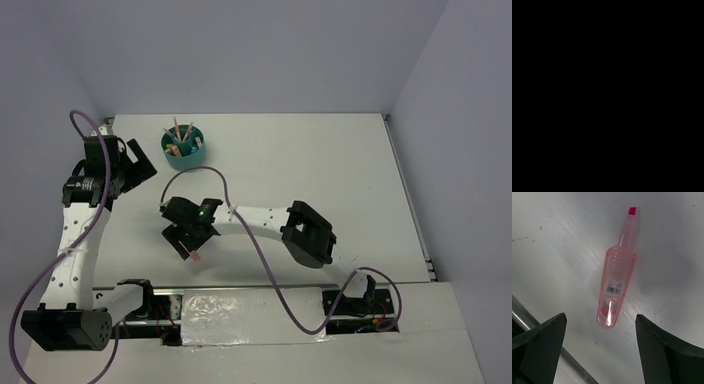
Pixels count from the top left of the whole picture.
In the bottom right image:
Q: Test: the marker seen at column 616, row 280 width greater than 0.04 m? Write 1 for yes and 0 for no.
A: 0
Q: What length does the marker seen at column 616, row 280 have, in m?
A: 0.115 m
